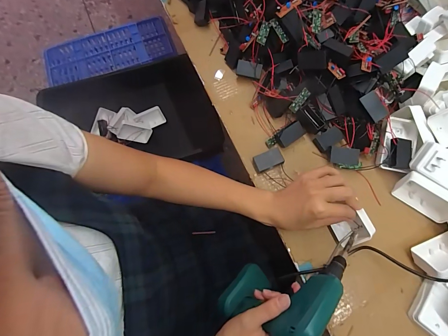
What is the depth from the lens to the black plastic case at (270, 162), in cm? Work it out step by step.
Edges: (253, 167), (281, 153)
Real size across the view ≈ 5.4 cm
Size in pixels = √((281 − 253)² + (167 − 153)²) = 31 px
Focal length ≈ 270 px
Distance = focal length × real size ÷ size in pixels = 270 × 5.4 ÷ 31 = 47.0 cm
